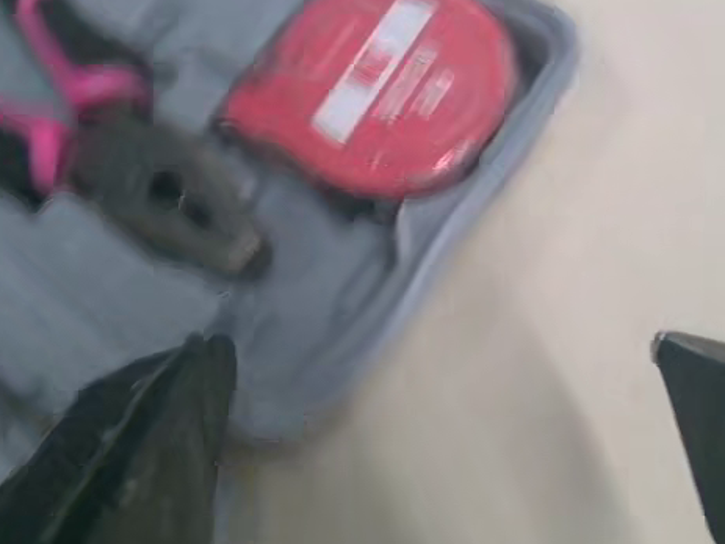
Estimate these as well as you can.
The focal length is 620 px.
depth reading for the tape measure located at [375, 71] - 0.137 m
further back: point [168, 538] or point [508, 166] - point [508, 166]
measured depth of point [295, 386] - 0.130 m
